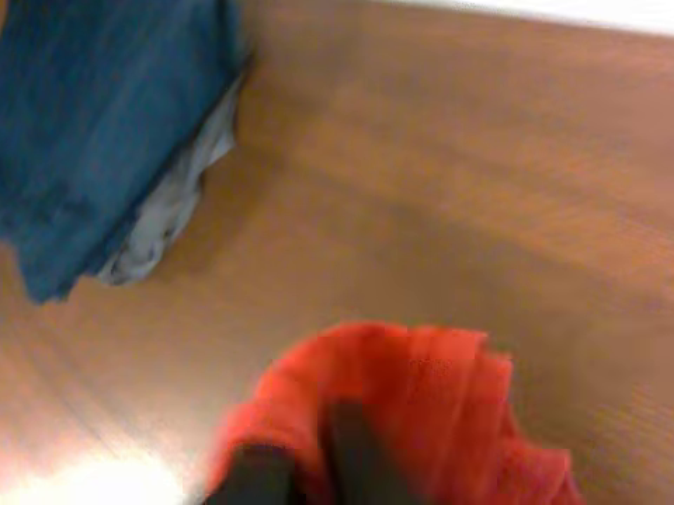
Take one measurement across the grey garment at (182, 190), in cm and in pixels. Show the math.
True span ≈ 16.5 cm
Endpoints: (112, 284), (234, 121)
Apparent span = √((234 − 112)² + (284 − 121)²) = 204 px
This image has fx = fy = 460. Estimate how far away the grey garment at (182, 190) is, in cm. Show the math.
Depth = focal length × true span / apparent span = 460 × 16.5 / 204 = 37.2 cm
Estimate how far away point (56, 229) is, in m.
0.338
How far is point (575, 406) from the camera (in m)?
0.228
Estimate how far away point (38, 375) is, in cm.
40.2
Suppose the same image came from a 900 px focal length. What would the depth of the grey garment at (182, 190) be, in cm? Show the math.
Depth = focal length × true span / apparent span = 900 × 16.5 / 204 = 72.8 cm
